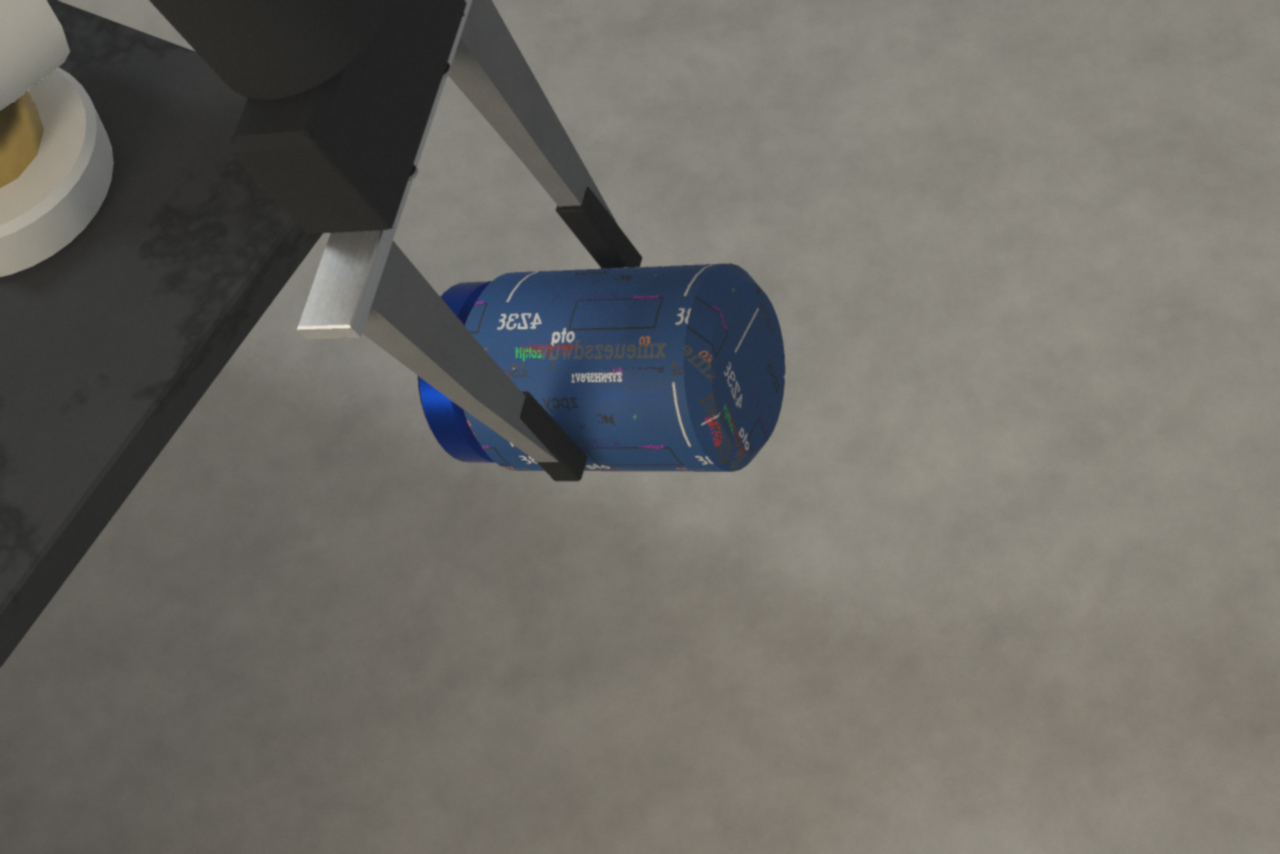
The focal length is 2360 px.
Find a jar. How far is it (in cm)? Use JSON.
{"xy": [626, 365], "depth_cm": 70.7}
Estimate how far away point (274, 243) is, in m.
1.152
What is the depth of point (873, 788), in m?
1.707
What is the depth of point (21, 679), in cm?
184.1
